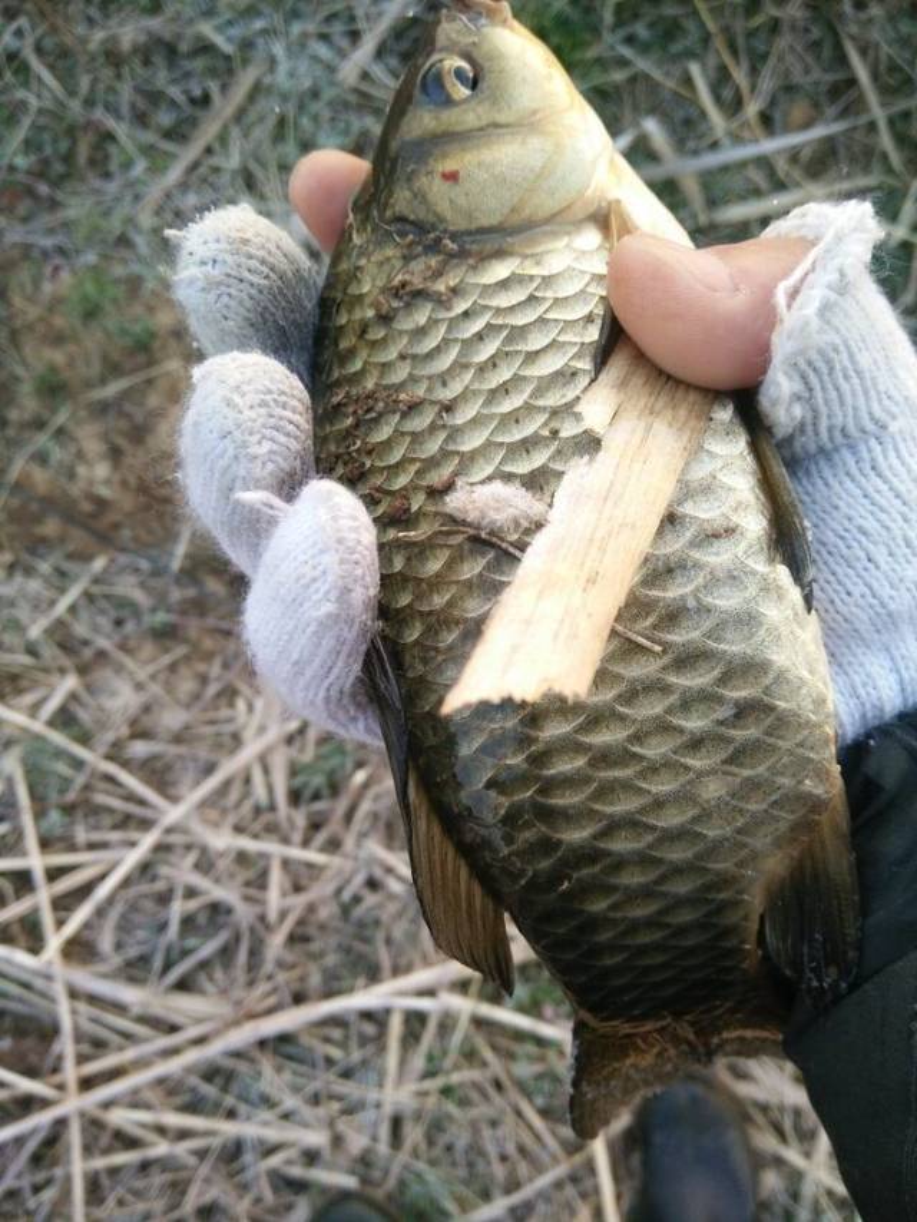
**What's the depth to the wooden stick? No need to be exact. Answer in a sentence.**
The wooden stick lies at roughly 0.23 m from the camera.

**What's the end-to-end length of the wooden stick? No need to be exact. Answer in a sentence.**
At its longest, the wooden stick measures roughly 0.07 m.

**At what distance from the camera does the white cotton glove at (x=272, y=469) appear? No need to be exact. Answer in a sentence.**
The estimated depth of the white cotton glove at (x=272, y=469) from the camera is 0.25 m.

